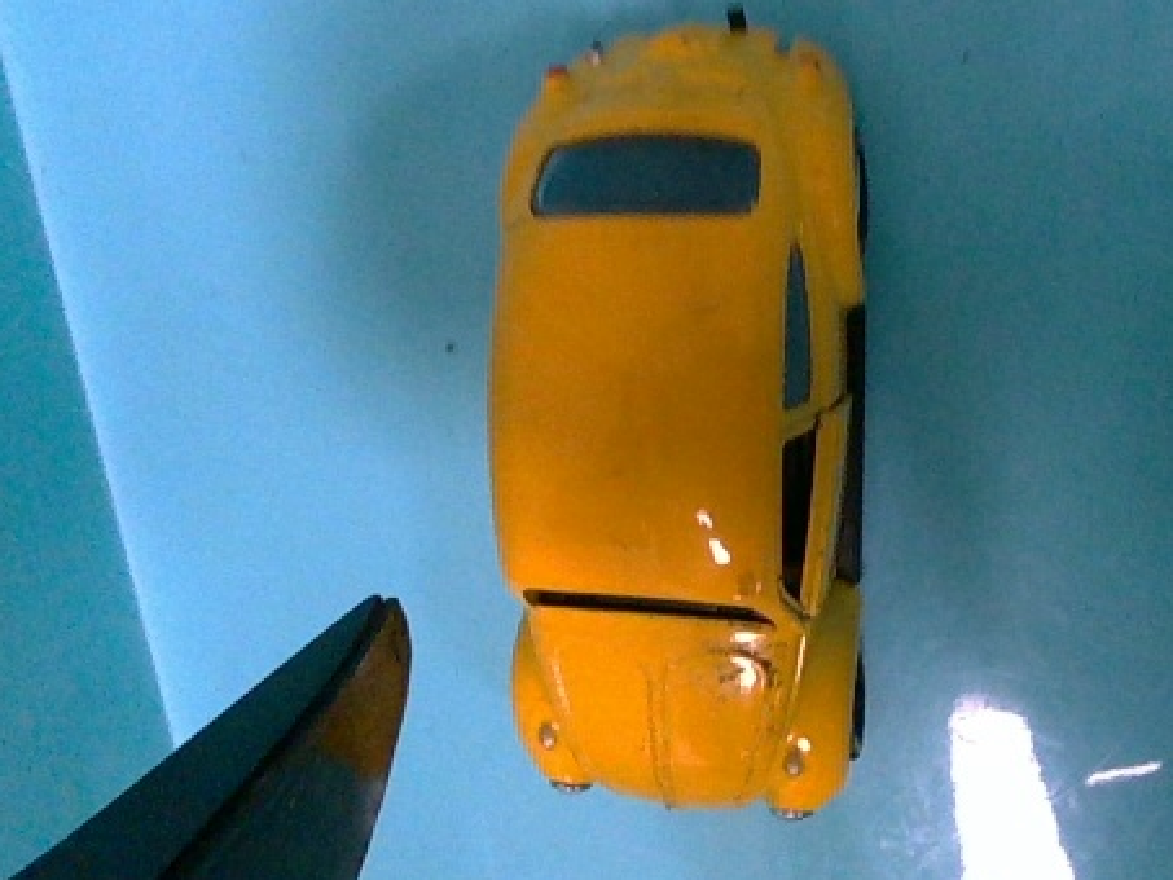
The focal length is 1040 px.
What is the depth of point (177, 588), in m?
0.182
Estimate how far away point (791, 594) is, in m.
0.117
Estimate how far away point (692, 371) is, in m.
0.110
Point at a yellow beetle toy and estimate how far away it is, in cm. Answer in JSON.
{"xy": [674, 412], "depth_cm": 11.1}
